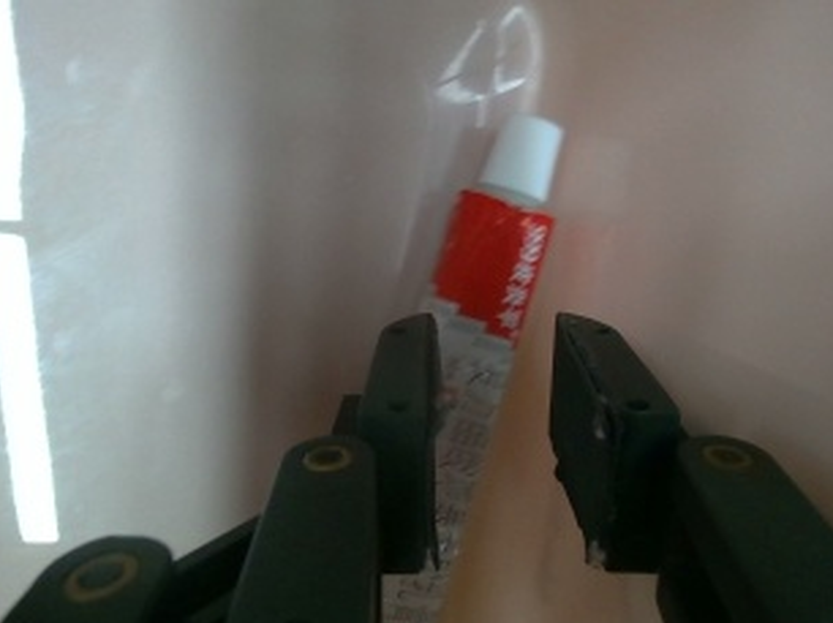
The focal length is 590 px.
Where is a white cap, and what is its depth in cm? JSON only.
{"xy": [524, 153], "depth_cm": 12.4}
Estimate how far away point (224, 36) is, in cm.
11.4
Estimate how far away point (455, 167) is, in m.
0.136
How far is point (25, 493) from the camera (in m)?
0.115
